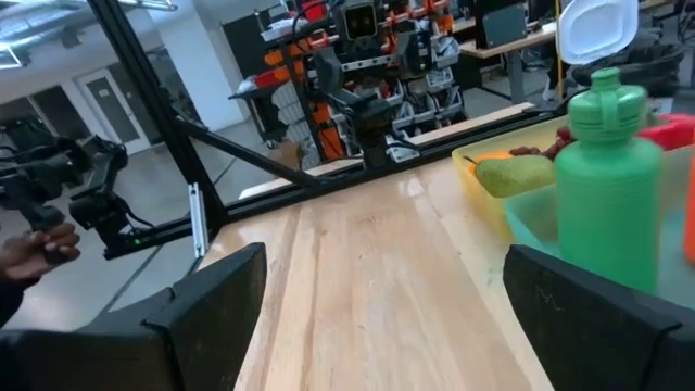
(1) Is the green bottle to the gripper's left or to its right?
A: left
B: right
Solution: B
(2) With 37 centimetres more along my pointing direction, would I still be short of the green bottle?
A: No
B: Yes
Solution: A
